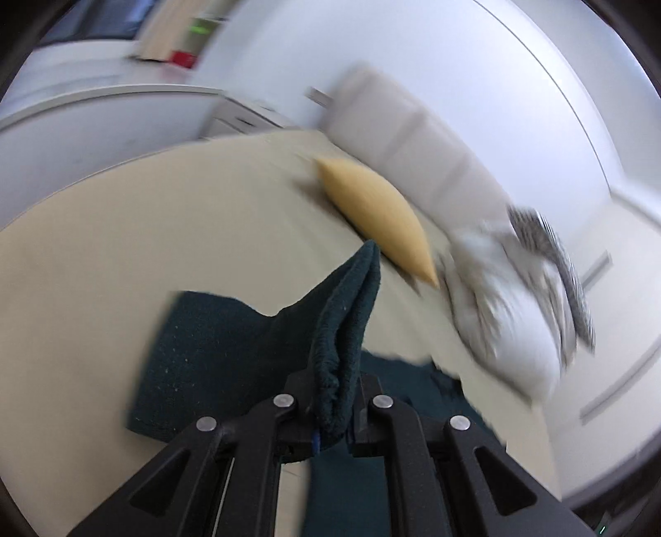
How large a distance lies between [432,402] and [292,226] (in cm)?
37.6

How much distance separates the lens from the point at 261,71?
1.34 metres

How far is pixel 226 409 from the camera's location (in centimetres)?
17.2

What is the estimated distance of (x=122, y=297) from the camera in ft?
0.57

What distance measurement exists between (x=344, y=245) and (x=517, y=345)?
1.679 feet

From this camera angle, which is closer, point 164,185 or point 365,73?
point 164,185

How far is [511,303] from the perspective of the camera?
540mm

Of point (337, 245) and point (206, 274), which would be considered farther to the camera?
point (337, 245)

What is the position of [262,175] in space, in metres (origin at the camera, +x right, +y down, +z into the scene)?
(-0.146, -0.234, 0.496)

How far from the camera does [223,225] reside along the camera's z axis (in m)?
0.32

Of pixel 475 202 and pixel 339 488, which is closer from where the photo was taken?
pixel 339 488

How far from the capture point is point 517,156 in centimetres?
131.6

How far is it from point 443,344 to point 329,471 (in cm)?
42.7

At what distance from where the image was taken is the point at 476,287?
0.67 m

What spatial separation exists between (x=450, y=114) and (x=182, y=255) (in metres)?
1.85

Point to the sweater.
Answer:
(347, 330)

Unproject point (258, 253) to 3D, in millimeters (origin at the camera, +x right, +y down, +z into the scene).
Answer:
(-97, -44, 333)

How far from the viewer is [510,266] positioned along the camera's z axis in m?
0.63
